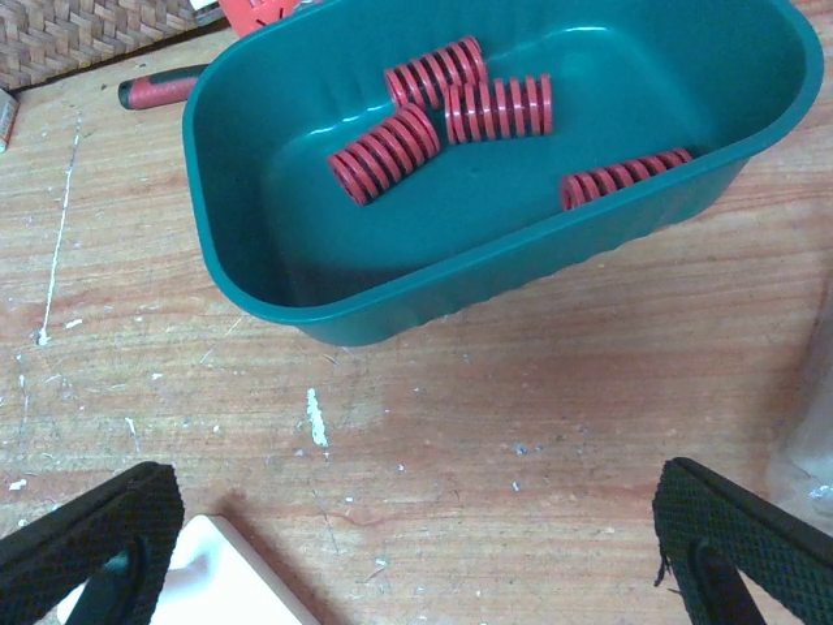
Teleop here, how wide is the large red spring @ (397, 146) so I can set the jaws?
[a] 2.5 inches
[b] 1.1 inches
b
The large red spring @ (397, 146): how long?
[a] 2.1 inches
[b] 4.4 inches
a
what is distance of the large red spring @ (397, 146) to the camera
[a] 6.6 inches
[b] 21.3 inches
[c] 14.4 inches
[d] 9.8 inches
d
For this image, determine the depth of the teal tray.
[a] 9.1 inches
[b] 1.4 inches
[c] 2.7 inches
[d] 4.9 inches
a
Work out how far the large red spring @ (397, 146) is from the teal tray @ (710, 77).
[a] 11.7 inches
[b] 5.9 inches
b
